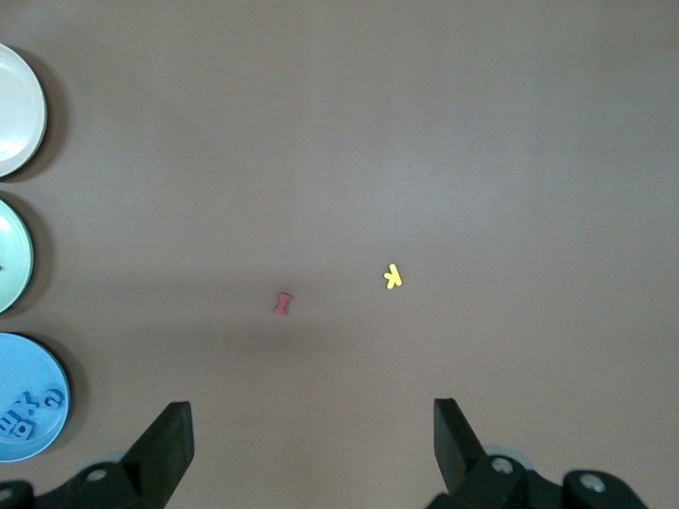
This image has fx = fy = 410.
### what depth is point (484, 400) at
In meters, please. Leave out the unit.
0.62

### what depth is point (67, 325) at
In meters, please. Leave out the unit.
0.63

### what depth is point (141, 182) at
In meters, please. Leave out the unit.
0.61

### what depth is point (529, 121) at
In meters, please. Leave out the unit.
0.59

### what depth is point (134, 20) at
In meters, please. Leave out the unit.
0.59

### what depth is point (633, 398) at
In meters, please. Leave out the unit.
0.62

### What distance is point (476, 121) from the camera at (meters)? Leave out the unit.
0.59

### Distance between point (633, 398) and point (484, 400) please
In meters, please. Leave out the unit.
0.23

